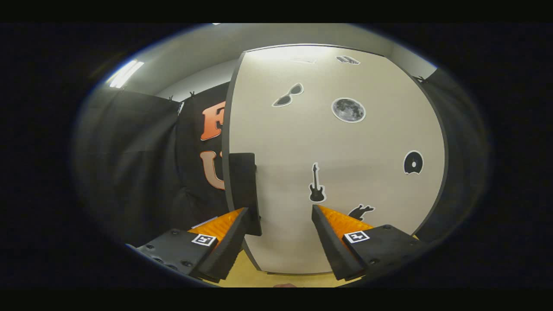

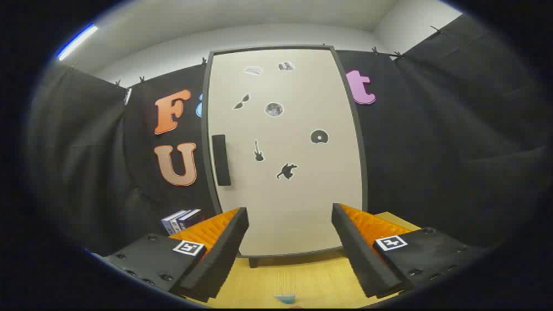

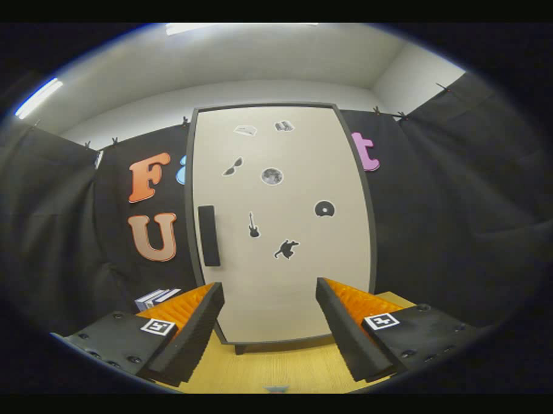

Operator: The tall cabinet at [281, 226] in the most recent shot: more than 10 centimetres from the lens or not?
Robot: Yes.
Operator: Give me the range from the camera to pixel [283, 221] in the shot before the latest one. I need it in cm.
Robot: 32.6 centimetres, roughly.
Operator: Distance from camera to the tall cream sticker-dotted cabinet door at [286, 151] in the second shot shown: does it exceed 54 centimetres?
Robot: No.
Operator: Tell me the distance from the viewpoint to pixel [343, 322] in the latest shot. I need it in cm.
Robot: The camera is 7.7 centimetres from pixel [343, 322] in the latest shot.
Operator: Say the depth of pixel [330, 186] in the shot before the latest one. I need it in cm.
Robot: It's about 31.2 centimetres away.
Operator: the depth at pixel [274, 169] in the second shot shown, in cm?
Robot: It's about 31.7 centimetres away.
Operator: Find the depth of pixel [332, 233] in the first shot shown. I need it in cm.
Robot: 8.4 centimetres, roughly.
